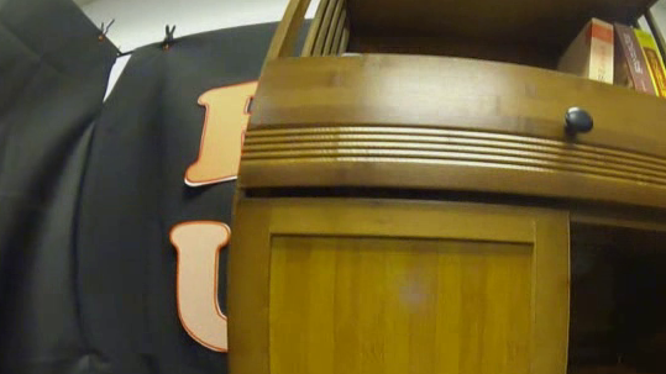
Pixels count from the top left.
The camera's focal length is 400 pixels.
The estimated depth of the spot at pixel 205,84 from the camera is 1008 mm.
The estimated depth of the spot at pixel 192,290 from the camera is 775 mm.
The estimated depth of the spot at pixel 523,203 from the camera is 288 mm.
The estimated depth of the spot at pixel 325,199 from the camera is 305 mm.
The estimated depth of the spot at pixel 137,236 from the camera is 860 mm.
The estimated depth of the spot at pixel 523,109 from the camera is 309 mm.
